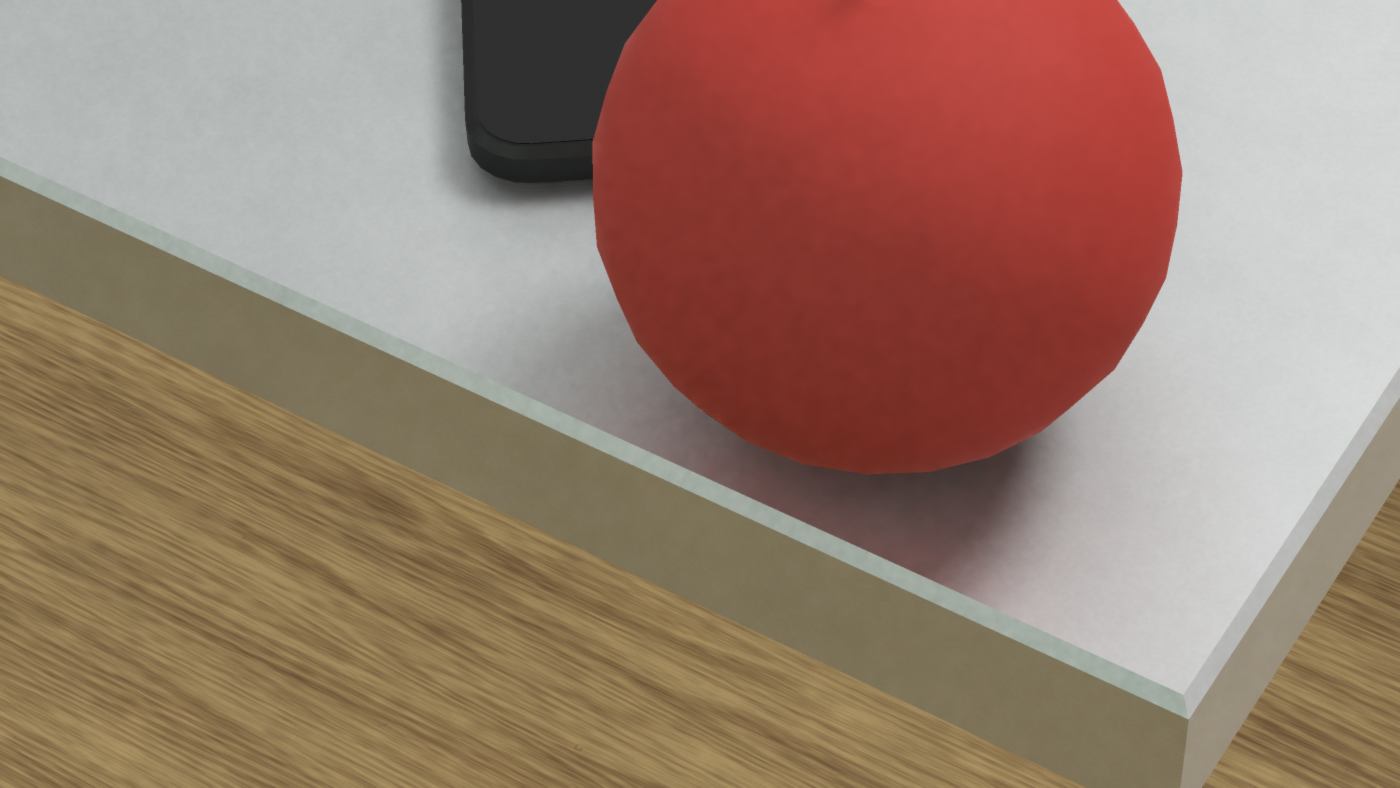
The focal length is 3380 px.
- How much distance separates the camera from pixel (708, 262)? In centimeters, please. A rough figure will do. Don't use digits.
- forty-five centimetres
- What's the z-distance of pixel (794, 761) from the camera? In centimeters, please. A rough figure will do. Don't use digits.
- one hundred sixty centimetres
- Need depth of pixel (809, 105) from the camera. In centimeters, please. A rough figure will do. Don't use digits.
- forty-four centimetres
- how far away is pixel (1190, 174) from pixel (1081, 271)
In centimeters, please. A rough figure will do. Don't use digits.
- nine centimetres
